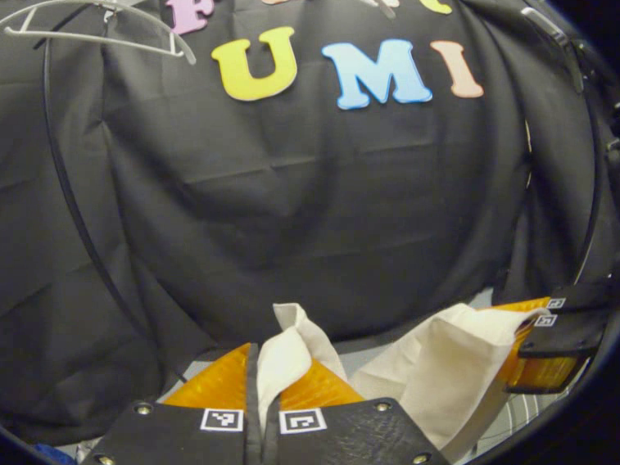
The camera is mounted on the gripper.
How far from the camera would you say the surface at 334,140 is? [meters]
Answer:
Approximately 0.762 meters.
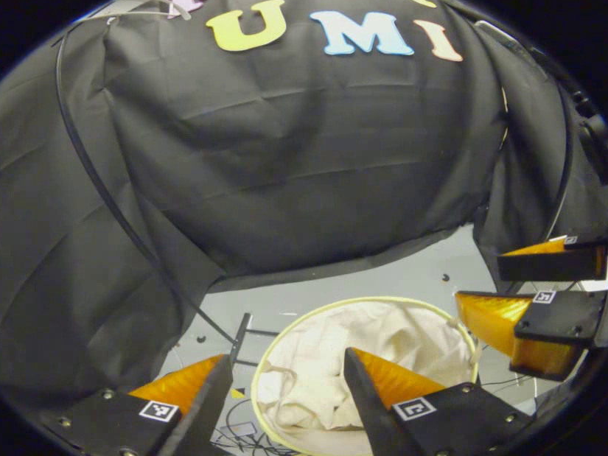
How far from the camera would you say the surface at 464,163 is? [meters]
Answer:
Approximately 0.822 meters.
